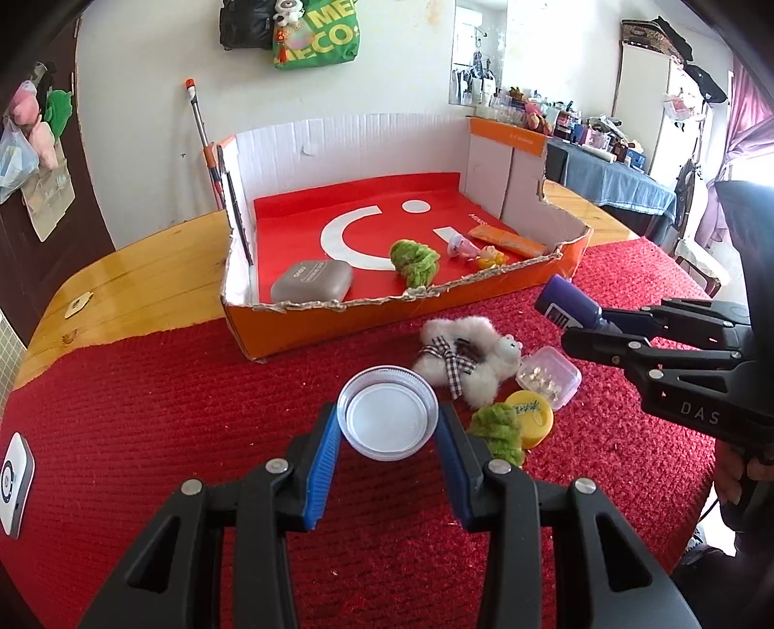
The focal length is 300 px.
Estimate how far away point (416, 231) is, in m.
0.278
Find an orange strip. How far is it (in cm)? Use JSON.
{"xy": [504, 239], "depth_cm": 25.2}
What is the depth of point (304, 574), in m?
0.096
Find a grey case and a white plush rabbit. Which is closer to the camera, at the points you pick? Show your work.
Grey case: at (312, 285), depth: about 18.2 cm
White plush rabbit: at (465, 357), depth: about 15.9 cm
Depths: 15.9 < 18.2
Closer to the camera: white plush rabbit
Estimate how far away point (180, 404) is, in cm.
14.8
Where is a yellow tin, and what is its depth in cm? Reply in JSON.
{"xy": [529, 420], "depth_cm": 13.6}
